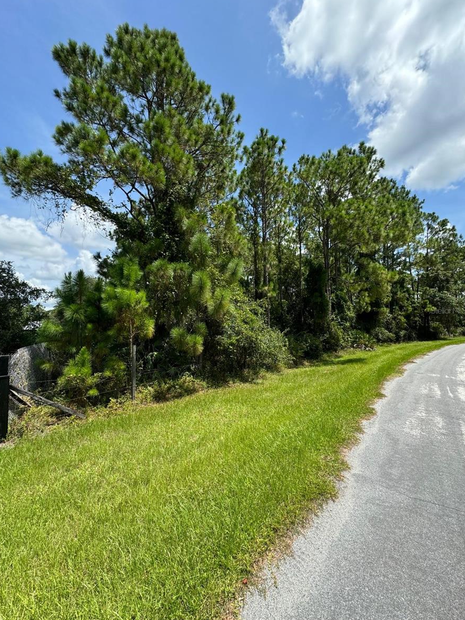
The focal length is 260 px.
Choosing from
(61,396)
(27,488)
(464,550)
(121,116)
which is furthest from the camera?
(121,116)

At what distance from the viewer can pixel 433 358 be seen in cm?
1278

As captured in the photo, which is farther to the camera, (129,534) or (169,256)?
(169,256)

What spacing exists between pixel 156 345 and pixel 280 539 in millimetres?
6487

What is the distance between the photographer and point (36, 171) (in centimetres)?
641

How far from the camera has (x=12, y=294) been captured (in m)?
10.9

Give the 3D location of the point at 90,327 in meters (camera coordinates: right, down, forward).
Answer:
(-3.32, 0.41, 6.05)

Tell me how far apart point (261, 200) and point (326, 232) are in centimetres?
453

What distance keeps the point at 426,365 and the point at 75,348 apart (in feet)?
41.2

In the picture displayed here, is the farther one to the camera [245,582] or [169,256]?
[169,256]

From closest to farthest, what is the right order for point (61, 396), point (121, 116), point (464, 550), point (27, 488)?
point (464, 550) < point (27, 488) < point (61, 396) < point (121, 116)

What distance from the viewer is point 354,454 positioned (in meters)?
3.39

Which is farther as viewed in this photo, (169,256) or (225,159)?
(225,159)

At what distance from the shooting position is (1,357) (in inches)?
174

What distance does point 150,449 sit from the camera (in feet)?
11.9

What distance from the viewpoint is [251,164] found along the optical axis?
1255cm

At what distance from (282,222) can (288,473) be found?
55.2 feet

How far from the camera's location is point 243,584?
5.45 feet

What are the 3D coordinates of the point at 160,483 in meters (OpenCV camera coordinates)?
(-0.76, 1.83, 2.72)

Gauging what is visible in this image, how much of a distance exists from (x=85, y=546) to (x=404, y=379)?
8.92 metres

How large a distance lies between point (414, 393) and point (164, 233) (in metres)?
8.18

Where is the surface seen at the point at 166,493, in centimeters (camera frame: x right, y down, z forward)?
(-66, 181, 256)

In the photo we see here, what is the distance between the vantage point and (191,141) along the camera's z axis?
7.73 m
